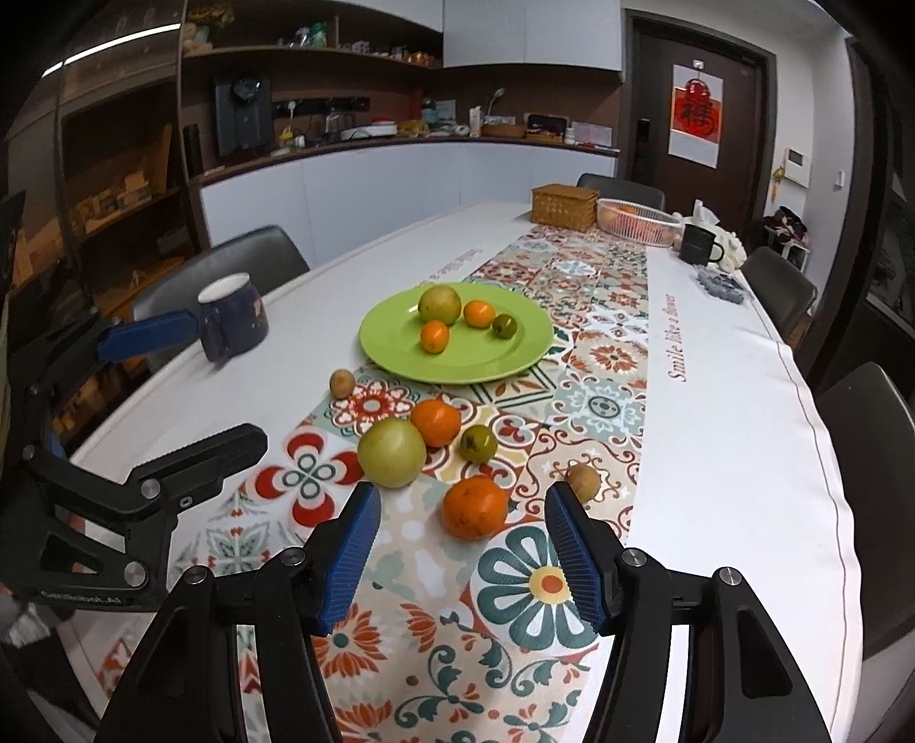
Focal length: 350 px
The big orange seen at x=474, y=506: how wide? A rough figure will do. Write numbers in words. Forty-two millimetres
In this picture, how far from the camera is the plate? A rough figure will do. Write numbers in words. Three hundred seventy-two millimetres
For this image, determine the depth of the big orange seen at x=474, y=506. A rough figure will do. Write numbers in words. Two hundred six millimetres
